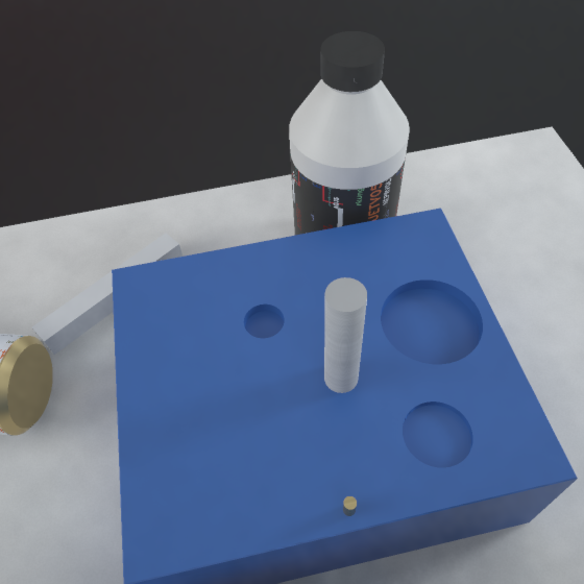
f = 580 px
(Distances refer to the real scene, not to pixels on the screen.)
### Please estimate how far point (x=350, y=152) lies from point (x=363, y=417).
5.1 in

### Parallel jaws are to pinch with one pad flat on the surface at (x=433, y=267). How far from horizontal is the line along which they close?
90°

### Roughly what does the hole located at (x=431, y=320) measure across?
1.9 in

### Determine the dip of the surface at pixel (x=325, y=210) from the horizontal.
90°

